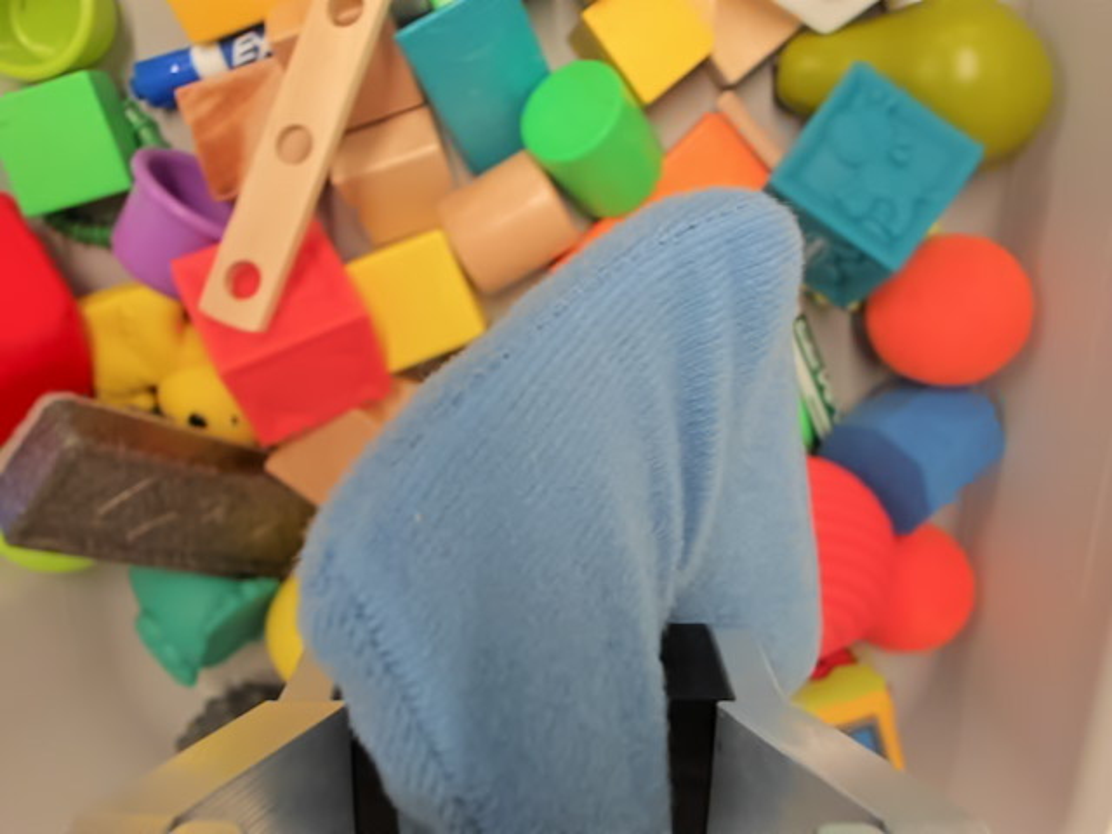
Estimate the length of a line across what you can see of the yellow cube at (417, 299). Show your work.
Actual size: about 4.6 cm
Edges: (394, 244), (441, 353)
Apparent size = sqrt((441 - 394)^2 + (353 - 244)^2) = 119 px
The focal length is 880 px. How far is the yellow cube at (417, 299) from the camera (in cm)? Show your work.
Distance = focal length * actual size / apparent size = 880 * 4.6 / 119 = 34.0 cm
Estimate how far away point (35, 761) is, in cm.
39.2
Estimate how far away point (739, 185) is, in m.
0.357
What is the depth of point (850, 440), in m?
0.365
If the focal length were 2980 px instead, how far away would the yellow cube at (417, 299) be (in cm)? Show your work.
Distance = focal length * actual size / apparent size = 2980 * 4.6 / 119 = 115.2 cm
